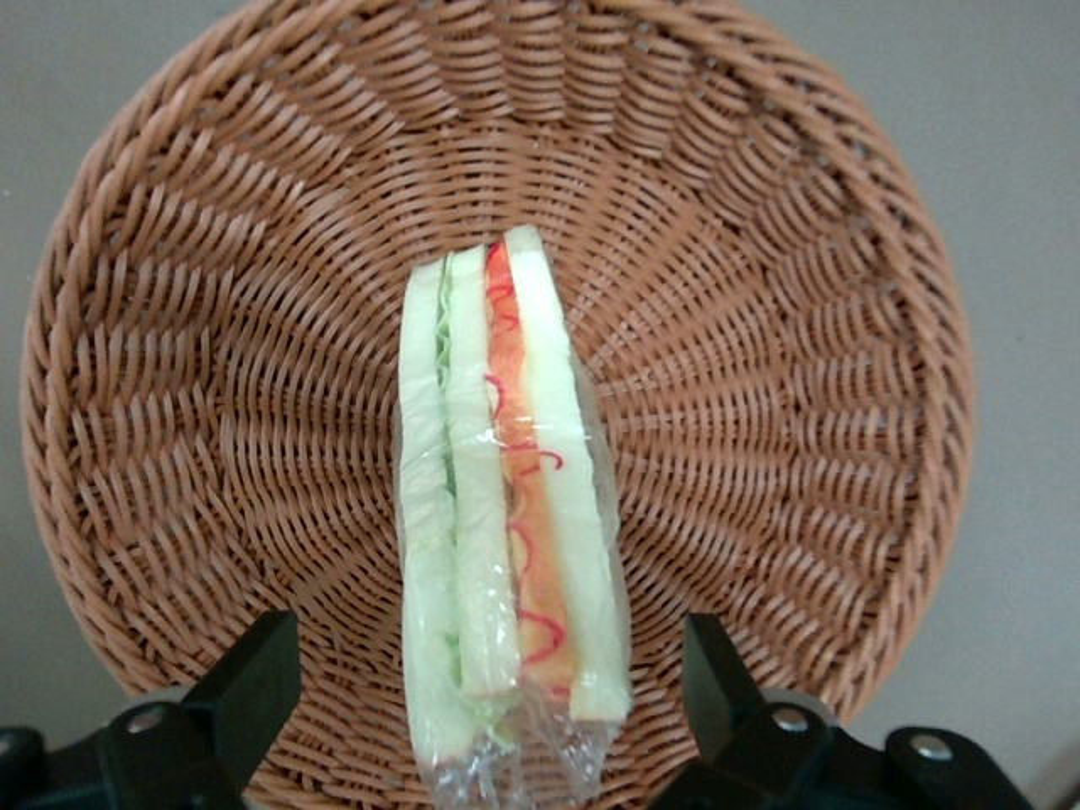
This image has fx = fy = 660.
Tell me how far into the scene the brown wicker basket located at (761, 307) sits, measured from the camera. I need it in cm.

23.4 centimetres

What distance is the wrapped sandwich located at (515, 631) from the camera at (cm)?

14.0 centimetres

